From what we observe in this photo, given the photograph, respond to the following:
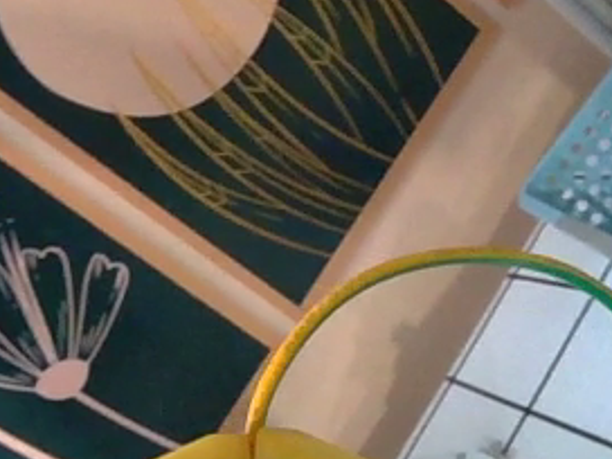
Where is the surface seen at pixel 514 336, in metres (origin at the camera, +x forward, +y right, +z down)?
(0.708, 0.159, 0.081)

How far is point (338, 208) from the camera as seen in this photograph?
78.9cm

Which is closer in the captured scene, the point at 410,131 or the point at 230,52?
the point at 230,52

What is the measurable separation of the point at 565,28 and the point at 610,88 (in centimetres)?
23.6

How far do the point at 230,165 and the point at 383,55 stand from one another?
17.4 centimetres

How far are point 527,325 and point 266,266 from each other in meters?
0.216

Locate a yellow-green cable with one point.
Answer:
(514,259)

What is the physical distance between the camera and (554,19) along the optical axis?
0.856m

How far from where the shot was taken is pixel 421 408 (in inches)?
30.24

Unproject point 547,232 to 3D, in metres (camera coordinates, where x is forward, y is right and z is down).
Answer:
(0.759, 0.199, 0.001)

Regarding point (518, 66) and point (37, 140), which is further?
point (518, 66)

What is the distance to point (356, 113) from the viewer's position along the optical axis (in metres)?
0.790

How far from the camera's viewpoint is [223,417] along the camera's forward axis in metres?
0.760

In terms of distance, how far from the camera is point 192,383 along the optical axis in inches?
29.46

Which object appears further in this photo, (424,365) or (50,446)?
(424,365)

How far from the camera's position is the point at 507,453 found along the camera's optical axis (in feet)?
2.094

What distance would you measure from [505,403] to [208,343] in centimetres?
24.2

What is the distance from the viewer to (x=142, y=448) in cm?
73.5
